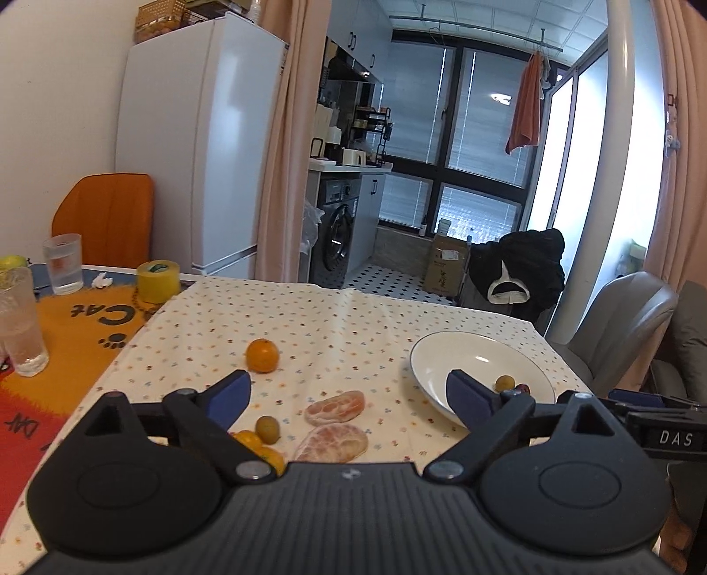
More than 2 cm wide: is that true of the small orange fruit seen at (261, 354)?
[1] No [2] Yes

2

How far into the scene is the small orange fruit seen at (261, 354), counting from the camera?
[1] 37.6 cm [2] 11.4 cm [3] 20.7 cm [4] 68.3 cm

1

What depth does the camera see the white plate seen at (484, 358) at?
[1] 21.4 cm [2] 45.8 cm [3] 14.6 cm [4] 31.3 cm

2

